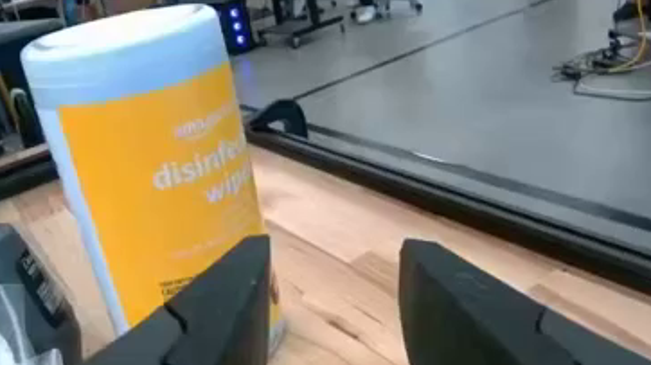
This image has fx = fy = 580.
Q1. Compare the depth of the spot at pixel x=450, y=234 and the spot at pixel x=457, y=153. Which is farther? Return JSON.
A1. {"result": "spot at pixel x=457, y=153"}

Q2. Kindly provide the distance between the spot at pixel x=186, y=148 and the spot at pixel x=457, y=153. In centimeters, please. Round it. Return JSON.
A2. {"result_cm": 256}

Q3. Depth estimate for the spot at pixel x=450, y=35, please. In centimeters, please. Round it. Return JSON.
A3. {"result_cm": 486}

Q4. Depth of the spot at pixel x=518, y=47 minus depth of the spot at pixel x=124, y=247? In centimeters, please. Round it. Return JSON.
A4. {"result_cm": 394}

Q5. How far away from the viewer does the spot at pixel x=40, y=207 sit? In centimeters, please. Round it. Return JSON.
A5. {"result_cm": 63}

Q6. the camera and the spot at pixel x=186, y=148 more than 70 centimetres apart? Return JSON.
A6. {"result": false}

